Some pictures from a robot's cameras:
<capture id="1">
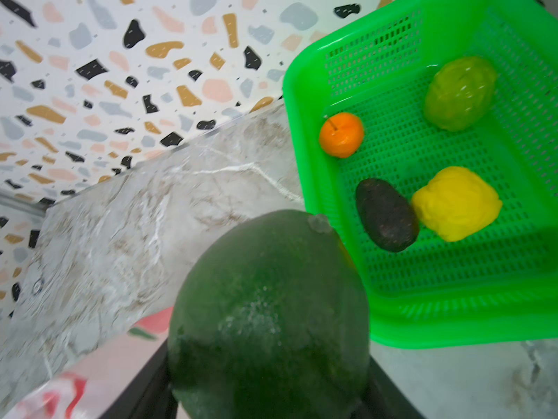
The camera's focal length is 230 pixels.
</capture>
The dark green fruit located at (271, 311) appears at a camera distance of 6.1 centimetres.
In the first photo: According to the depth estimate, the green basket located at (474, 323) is 18.4 centimetres from the camera.
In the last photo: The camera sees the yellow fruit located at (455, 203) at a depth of 24.4 centimetres.
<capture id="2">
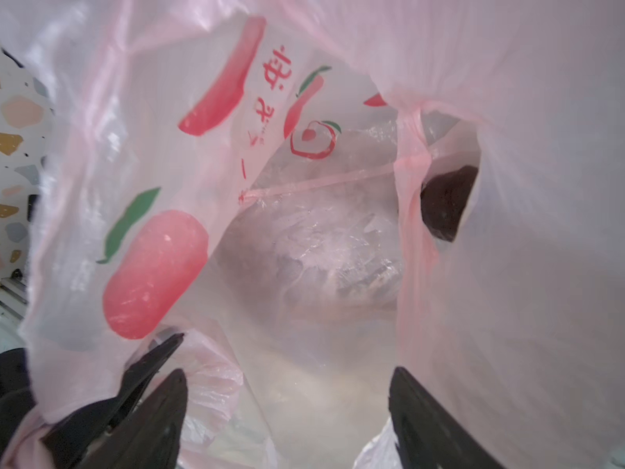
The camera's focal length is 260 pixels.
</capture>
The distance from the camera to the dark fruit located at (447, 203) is 21.8 centimetres.
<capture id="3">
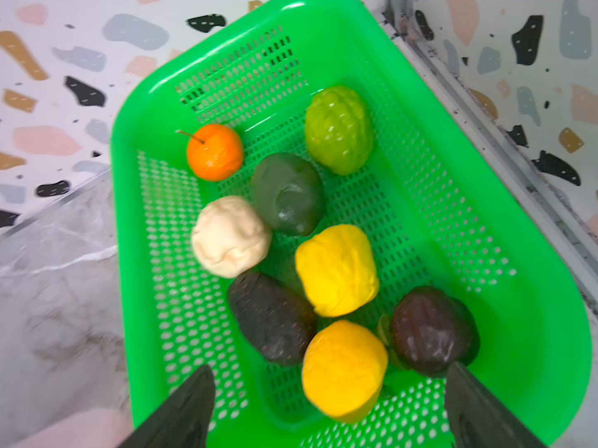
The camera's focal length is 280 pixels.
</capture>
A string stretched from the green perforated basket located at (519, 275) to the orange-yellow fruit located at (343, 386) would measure 12.7 centimetres.
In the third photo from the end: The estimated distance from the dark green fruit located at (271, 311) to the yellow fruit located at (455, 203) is 25.4 centimetres.
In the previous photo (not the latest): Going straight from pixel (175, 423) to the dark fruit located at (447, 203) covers 21.8 centimetres.
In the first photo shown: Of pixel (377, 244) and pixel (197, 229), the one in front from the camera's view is pixel (377, 244).
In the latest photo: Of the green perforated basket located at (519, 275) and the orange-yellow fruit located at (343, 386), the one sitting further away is the orange-yellow fruit.
